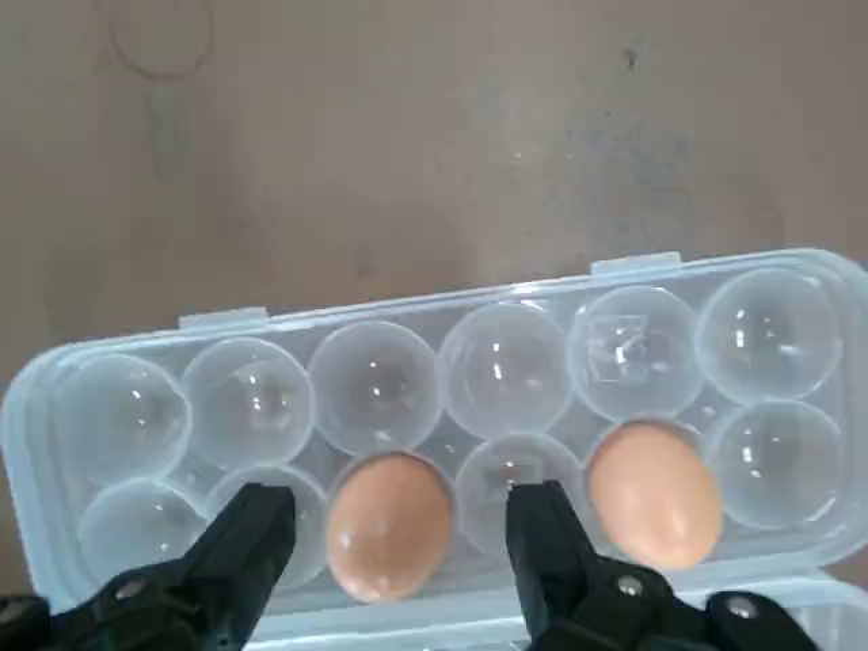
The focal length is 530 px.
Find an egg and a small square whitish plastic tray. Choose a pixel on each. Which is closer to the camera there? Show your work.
Egg: pixel (389, 516), depth ~ 17.6 cm
Small square whitish plastic tray: pixel (502, 385), depth ~ 20.2 cm
Compare the depths: 17.6 < 20.2
Closer to the camera: egg
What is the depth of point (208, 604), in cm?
9.3
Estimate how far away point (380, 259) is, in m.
0.21
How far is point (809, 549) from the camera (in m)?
0.19
